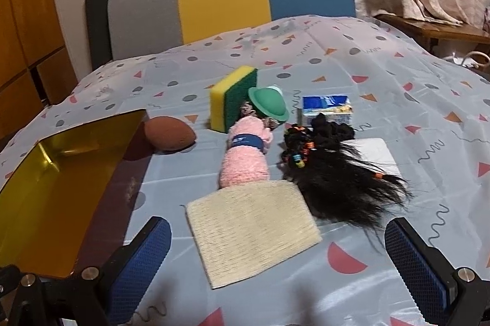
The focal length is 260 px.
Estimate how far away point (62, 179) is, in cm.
31.8
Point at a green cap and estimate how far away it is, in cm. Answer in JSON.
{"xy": [268, 104], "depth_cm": 37.7}
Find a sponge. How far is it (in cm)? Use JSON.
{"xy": [233, 98], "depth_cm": 36.1}
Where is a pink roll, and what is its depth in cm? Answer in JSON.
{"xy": [243, 159], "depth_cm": 26.6}
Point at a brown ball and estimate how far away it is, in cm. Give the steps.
Location: (168, 134)
Opposite edges: (170, 116), (170, 151)
Apparent size = 151 - 116 = 35 px
Real size ≈ 4.7 cm
Depth = focal length * real size / apparent size = 260 * 4.7 / 35 = 34.9 cm
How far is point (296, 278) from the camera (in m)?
0.191
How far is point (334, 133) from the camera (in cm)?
31.4
